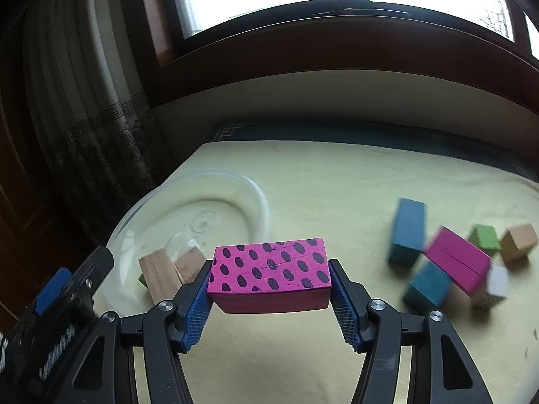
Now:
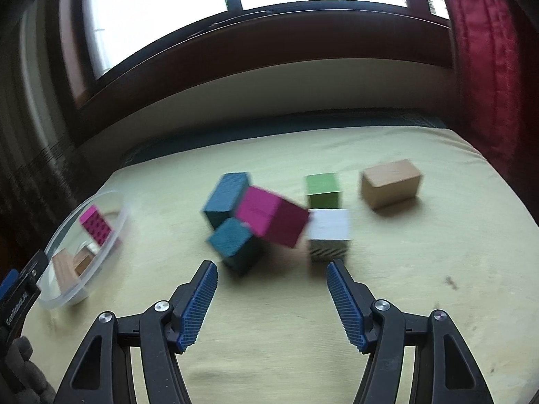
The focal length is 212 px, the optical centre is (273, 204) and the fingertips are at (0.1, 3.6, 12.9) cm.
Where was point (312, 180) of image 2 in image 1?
[481, 232]
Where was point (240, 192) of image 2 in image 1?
[424, 228]
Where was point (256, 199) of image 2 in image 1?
[452, 245]
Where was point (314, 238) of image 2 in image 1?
[489, 292]
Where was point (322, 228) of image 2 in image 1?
[494, 284]
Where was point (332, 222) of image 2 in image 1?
[499, 279]
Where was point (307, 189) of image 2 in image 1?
[480, 241]
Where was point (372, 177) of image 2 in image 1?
[514, 238]
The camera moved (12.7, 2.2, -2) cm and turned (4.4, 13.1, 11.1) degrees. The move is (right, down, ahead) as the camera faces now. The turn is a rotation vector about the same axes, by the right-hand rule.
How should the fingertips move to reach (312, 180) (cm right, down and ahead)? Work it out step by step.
In image 1: (481, 232)
Lens distortion: too large to triangulate
Depth by eye ≈ 18.0 cm
Right of the camera = (x - centre x) · depth / focal length = (312 - 273) · 18.0 / 212 = 3.3 cm
Down from the camera = (y - centre y) · depth / focal length = (180 - 204) · 18.0 / 212 = -2.0 cm
From the fingertips = (right, down, depth) - fingertips = (3.3, -2.0, 18.0) - (0.1, 3.6, 12.9) = (3.2, -5.6, 5.1) cm
Would closing now pinch that exact spot? no
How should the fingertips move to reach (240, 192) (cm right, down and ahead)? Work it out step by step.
In image 1: (424, 228)
Lens distortion: too large to triangulate
Depth by eye ≈ 19.3 cm
Right of the camera = (x - centre x) · depth / focal length = (240 - 273) · 19.3 / 212 = -3.0 cm
Down from the camera = (y - centre y) · depth / focal length = (192 - 204) · 19.3 / 212 = -1.1 cm
From the fingertips = (right, down, depth) - fingertips = (-3.0, -1.1, 19.3) - (0.1, 3.6, 12.9) = (-3.1, -4.7, 6.4) cm
Would closing now pinch that exact spot? no
